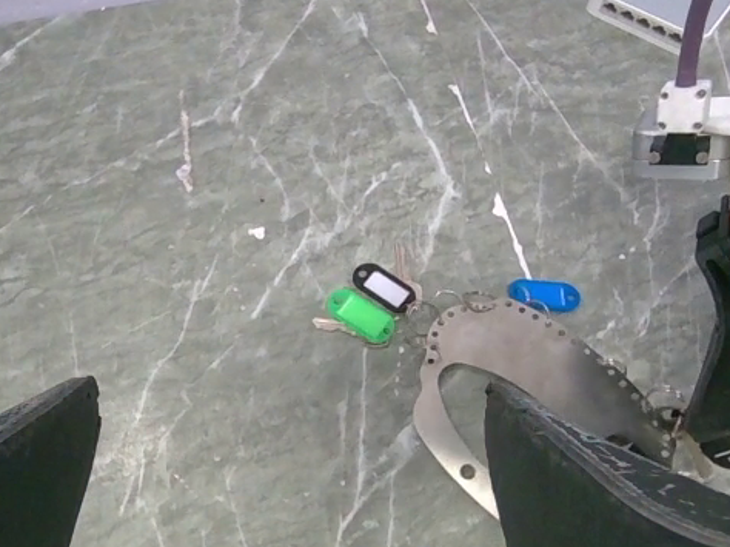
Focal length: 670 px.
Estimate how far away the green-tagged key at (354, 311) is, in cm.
45.6
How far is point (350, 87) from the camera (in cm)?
54.5
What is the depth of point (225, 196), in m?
0.50
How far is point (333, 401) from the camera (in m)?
0.42
